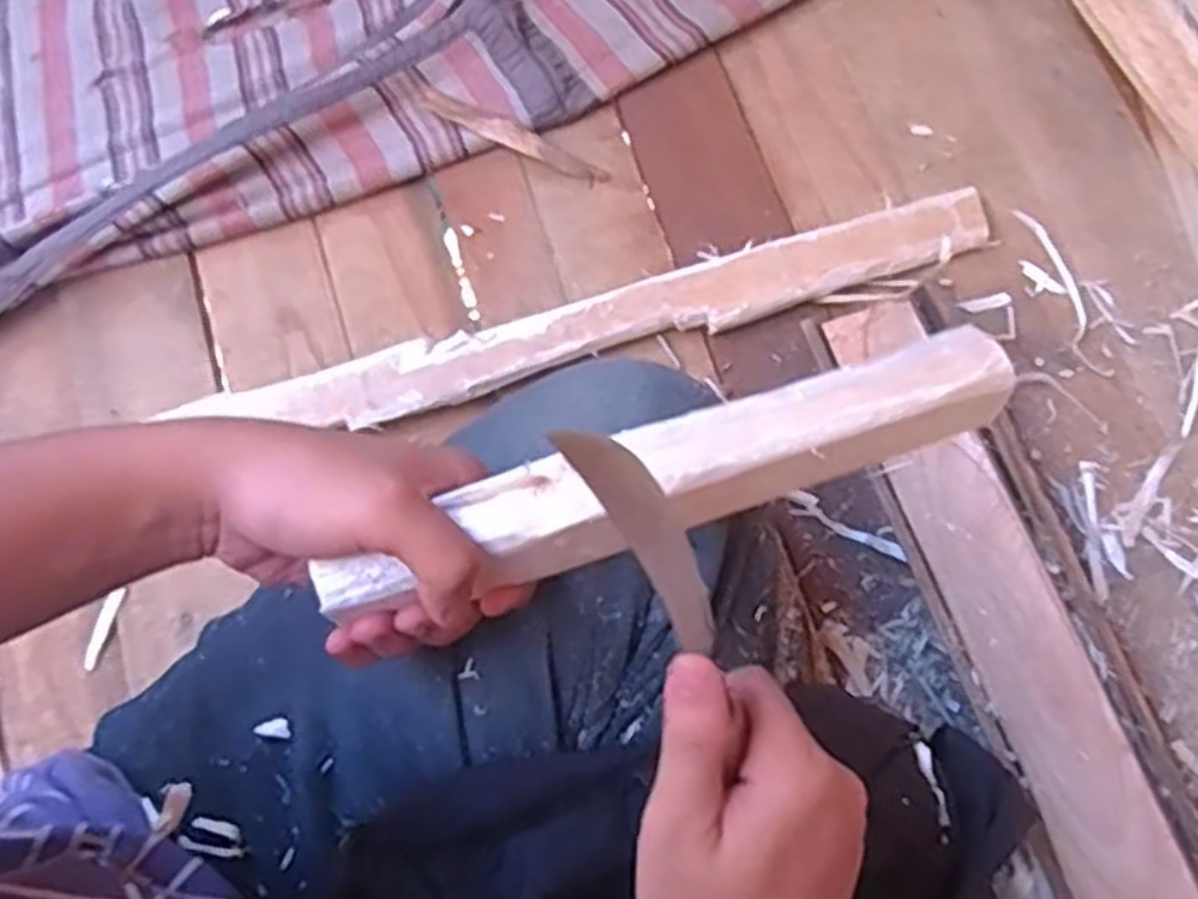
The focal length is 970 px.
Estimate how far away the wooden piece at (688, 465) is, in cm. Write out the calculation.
Edges: (310, 581), (1001, 349)
True size ≈ 26.6 cm
Apparent size = √((1001 − 310)² + (581 − 349)²) = 729 px
Depth = focal length × true size / apparent size = 970 × 26.6 / 729 = 35.4 cm
